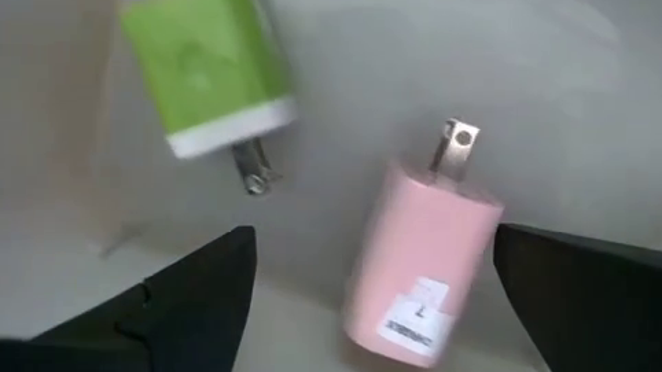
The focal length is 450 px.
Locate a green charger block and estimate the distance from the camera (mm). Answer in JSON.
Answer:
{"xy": [206, 66], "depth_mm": 105}

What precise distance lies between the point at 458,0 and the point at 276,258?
99mm

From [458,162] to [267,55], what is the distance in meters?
0.066

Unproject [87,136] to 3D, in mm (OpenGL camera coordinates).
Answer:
(-80, 16, -146)

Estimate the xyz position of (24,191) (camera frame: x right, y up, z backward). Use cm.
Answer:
(-10.4, -0.2, -15.2)

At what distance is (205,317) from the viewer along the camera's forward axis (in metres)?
0.077

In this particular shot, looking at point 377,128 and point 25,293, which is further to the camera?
point 25,293

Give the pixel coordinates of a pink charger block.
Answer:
(422, 262)

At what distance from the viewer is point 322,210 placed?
14.6 cm

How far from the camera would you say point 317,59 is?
5.30 inches

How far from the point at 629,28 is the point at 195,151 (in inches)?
5.09

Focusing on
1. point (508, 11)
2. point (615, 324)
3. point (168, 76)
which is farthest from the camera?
point (508, 11)

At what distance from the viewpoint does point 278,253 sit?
0.151 metres

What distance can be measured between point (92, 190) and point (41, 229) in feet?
0.081

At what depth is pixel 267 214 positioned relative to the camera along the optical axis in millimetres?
148

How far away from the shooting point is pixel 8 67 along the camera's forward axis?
0.465ft

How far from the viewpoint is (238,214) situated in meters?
0.149

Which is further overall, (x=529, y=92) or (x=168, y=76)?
(x=529, y=92)

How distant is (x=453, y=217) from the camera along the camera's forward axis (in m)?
0.116
